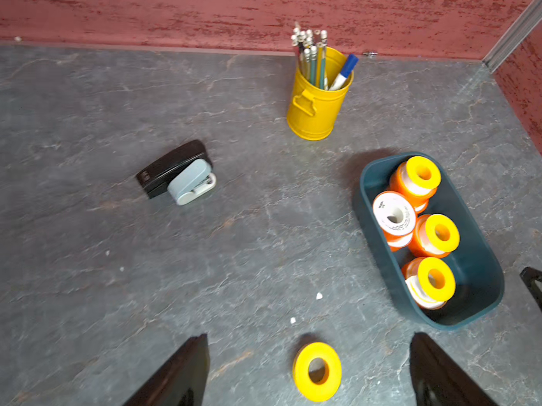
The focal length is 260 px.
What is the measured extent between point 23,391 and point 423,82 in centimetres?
81.7

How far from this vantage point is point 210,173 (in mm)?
428

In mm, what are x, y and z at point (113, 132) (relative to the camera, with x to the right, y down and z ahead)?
(-244, -106, 454)

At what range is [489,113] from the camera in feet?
1.85

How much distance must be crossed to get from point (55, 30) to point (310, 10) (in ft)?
1.54

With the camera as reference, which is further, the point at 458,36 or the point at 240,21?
the point at 458,36

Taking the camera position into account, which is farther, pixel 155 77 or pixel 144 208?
pixel 155 77

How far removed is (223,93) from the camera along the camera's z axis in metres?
0.51

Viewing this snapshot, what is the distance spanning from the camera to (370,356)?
1.138ft

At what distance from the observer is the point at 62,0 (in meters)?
0.49

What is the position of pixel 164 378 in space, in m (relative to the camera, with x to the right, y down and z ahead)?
(-0.028, 0.045, 0.078)

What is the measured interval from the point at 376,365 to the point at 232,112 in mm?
446

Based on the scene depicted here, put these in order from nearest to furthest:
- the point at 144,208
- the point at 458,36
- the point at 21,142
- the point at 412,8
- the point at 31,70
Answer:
the point at 144,208 → the point at 21,142 → the point at 31,70 → the point at 412,8 → the point at 458,36

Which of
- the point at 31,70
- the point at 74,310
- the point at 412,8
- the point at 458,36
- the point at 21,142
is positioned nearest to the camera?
the point at 74,310

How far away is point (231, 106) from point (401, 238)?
0.37 meters

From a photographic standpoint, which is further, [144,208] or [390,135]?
[390,135]

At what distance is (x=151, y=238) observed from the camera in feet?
1.28

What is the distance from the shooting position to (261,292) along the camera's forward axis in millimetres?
371

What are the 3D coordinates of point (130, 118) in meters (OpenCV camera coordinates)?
(-0.227, -0.131, 0.468)

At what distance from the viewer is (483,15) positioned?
22.32 inches

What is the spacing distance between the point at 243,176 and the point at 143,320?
0.747 feet

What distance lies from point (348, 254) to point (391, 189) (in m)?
0.13

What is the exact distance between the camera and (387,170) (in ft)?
1.40
